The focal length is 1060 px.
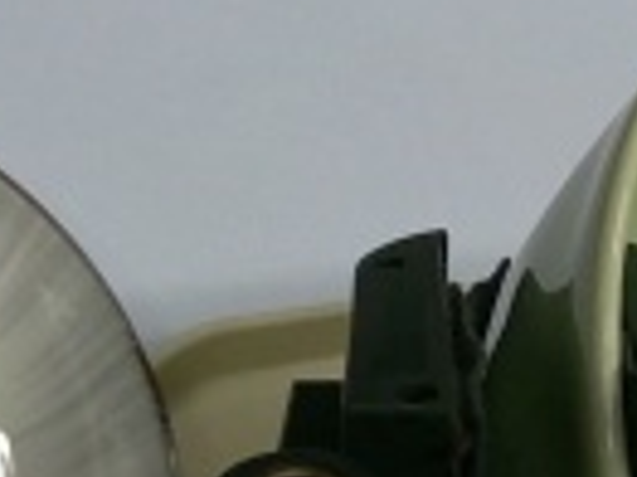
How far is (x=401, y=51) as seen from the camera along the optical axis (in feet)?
1.001

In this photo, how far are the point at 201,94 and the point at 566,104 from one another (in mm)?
112

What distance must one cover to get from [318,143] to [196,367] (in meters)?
0.081

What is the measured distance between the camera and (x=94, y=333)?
192 mm

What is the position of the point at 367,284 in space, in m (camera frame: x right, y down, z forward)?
(0.005, 0.004, 0.100)

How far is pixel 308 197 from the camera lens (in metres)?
0.262

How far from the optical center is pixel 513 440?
0.301 feet

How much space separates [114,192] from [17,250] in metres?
0.049

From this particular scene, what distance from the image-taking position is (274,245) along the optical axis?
0.250 meters

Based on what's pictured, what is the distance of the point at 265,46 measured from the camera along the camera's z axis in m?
0.288

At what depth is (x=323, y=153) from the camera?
27.2cm

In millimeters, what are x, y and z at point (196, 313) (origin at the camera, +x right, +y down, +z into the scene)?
(-26, 17, 233)

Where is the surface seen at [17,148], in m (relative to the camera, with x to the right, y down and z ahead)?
(-0.067, -0.020, 0.245)

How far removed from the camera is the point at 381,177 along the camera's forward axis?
27.4cm

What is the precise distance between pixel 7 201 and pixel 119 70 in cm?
7.6

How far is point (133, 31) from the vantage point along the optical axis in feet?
0.908

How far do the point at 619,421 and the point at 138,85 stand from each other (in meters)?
0.205

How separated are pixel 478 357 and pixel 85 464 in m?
0.110
